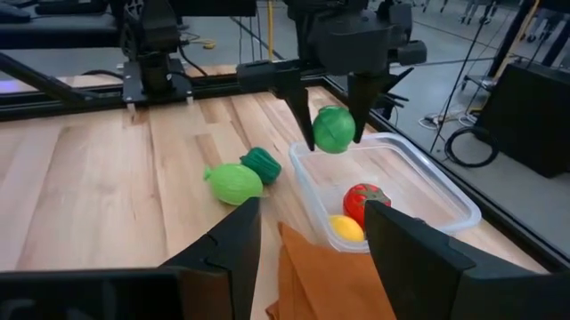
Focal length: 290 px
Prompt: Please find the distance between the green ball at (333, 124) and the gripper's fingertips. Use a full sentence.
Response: The green ball at (333, 124) lies roughly 8 inches from the fingertips.

